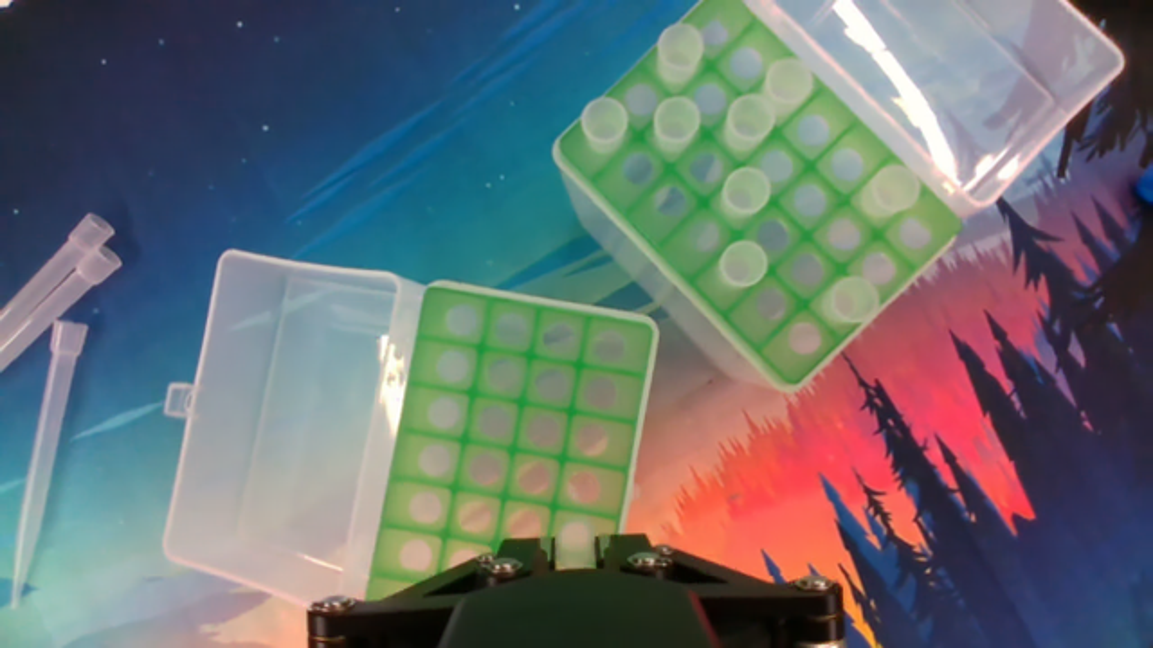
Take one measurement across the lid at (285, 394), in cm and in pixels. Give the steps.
Real span: about 16.7 cm
Edge pixels: (249, 585), (310, 265)
Span in pixels = sqrt((310 - 249)^2 + (585 - 265)^2) = 326 px
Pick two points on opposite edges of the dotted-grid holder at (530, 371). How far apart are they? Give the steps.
Real span: about 8.4 cm
Edge pixels: (397, 437), (631, 479)
Span in pixels = sqrt((631 - 397)^2 + (479 - 437)^2) = 238 px
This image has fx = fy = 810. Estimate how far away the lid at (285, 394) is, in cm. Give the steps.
Depth = focal length * real span / span in pixels = 810 * 16.7 / 326 = 41.5 cm
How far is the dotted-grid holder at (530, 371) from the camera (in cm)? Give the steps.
Depth = focal length * real span / span in pixels = 810 * 8.4 / 238 = 28.6 cm
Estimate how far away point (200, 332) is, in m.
0.43
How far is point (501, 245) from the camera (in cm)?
42.5
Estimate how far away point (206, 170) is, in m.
0.43
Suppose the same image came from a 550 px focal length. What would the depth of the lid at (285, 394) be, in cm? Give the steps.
Depth = focal length * real span / span in pixels = 550 * 16.7 / 326 = 28.2 cm
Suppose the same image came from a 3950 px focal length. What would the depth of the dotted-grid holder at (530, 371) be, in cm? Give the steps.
Depth = focal length * real span / span in pixels = 3950 * 8.4 / 238 = 139.4 cm
